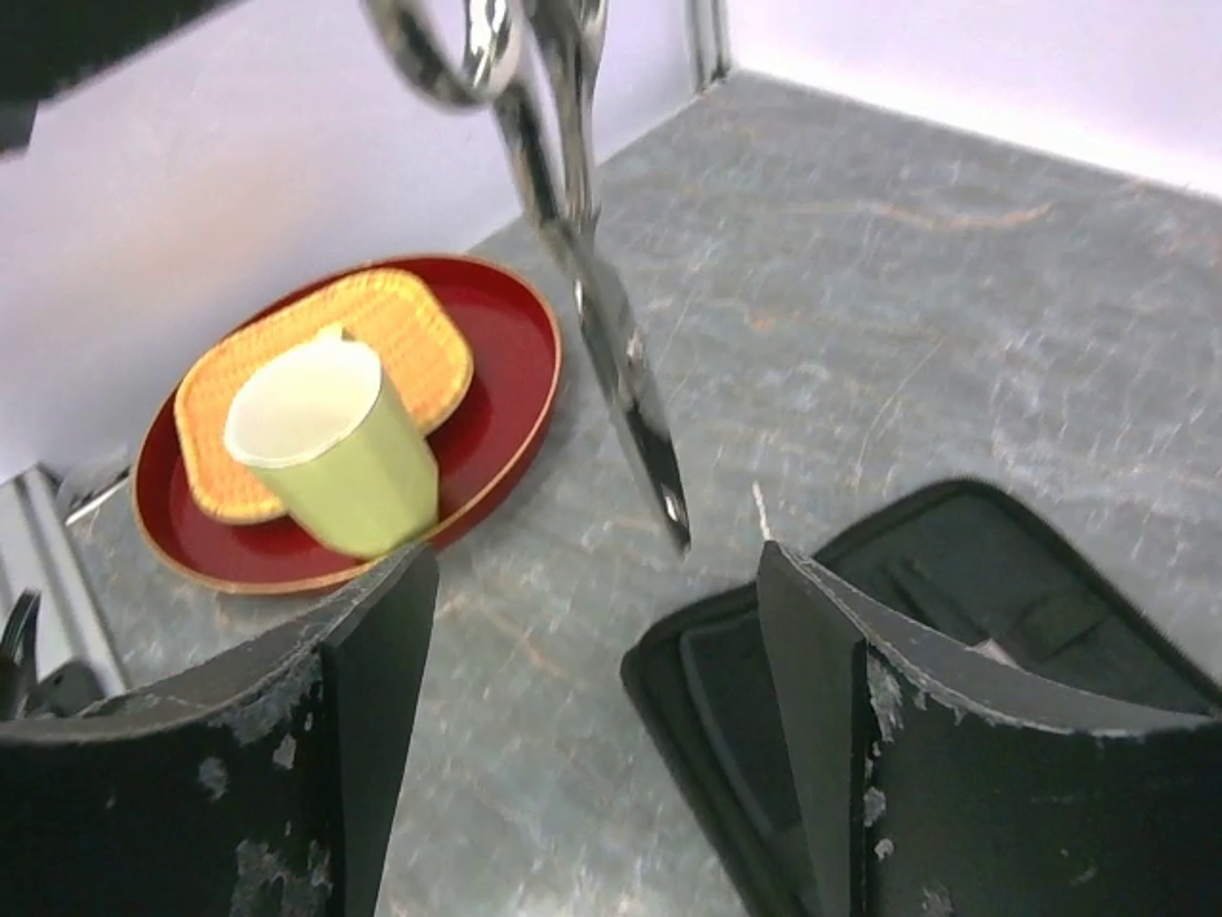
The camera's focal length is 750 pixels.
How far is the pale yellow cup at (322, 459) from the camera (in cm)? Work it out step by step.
Real size: about 7.4 cm
Opposite edges: (270, 488), (405, 413)
Size in the image = sqrt((405 - 270)^2 + (488 - 413)^2) = 154 px
Distance from the camera = focal length * real size / size in the image = 750 * 7.4 / 154 = 36.0 cm
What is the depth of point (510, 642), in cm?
39.1
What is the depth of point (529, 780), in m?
0.345
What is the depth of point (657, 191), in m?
0.630
